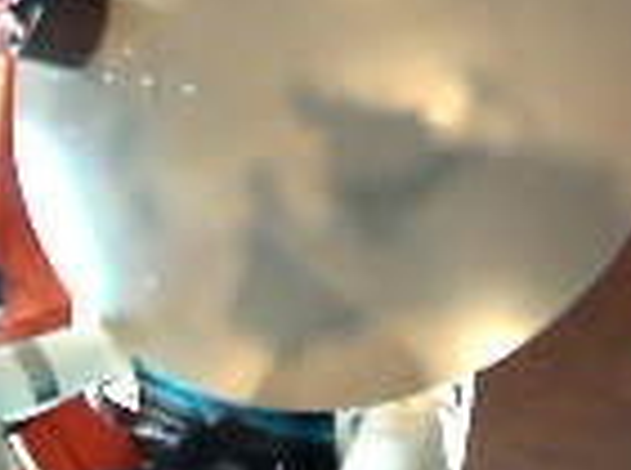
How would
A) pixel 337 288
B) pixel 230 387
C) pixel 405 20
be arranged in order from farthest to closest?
pixel 230 387
pixel 337 288
pixel 405 20

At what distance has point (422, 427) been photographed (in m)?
0.31

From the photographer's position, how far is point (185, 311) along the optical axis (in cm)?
32.6

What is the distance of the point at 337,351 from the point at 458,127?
194 millimetres

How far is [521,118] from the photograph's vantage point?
0.629 ft

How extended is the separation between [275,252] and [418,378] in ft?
0.48

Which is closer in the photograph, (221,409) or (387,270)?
(387,270)

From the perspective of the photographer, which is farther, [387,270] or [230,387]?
[230,387]

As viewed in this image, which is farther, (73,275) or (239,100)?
(73,275)

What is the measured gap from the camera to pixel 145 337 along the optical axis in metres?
0.36

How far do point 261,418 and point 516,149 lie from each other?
0.42 metres

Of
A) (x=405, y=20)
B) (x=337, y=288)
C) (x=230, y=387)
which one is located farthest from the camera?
(x=230, y=387)

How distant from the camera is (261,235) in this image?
280 millimetres

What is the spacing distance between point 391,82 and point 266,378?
271 mm

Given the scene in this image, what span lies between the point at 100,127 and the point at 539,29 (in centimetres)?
44.1

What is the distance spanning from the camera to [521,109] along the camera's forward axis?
0.19m

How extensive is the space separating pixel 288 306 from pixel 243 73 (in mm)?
198

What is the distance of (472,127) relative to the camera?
0.674ft

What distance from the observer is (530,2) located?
0.553 feet

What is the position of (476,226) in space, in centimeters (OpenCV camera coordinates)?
(10.9, -0.2, 21.7)

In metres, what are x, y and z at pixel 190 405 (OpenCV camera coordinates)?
(-0.175, 0.248, 0.461)

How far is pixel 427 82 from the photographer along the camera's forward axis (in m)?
0.21

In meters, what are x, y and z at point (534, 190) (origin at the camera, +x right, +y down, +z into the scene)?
(0.146, -0.022, 0.198)
